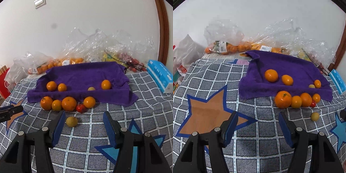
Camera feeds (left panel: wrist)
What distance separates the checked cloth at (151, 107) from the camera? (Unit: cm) That's 17.3 cm.
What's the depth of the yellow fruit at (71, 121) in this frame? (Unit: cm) Its depth is about 19.0 cm.
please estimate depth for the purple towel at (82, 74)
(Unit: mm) It's 374 mm away.
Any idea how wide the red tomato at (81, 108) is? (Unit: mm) 28 mm or so.
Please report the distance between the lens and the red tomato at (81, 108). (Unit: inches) Its depth is about 8.8 in.
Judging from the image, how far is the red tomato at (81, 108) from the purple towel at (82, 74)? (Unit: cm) Around 19.2 cm, point to point.
